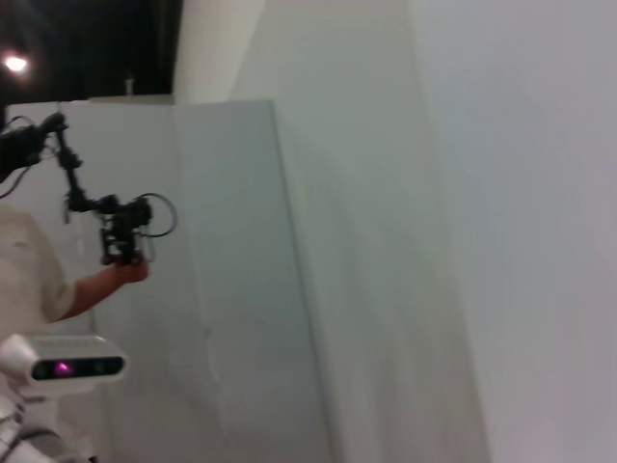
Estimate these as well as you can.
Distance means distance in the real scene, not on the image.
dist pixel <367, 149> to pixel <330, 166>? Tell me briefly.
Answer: Roughly 0.3 m in a straight line.
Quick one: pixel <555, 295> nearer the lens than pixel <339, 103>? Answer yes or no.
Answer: Yes
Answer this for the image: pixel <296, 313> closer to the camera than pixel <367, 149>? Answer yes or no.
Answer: No
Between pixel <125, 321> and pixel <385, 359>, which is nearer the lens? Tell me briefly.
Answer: Going with pixel <385, 359>.
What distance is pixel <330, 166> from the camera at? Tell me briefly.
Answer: The depth is 1.7 m.
